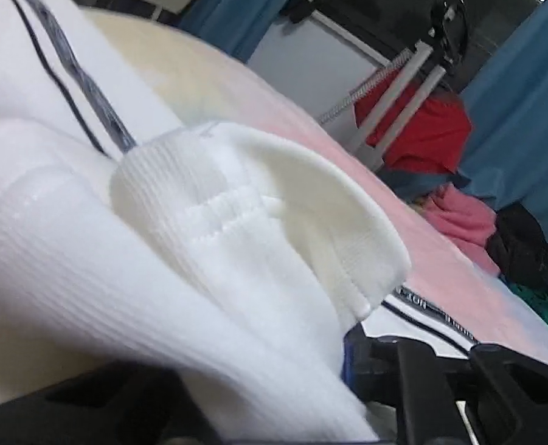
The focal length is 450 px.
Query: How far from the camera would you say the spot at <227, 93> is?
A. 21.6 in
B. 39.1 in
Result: A
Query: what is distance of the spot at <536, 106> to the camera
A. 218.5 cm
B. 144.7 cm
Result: B
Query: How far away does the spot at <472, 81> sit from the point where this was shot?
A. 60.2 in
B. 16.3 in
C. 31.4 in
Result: A
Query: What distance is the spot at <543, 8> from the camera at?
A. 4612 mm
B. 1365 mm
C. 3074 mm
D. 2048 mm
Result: B
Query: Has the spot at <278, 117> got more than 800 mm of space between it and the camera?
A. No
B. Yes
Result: A
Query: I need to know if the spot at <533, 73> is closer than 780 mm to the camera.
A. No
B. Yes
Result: A
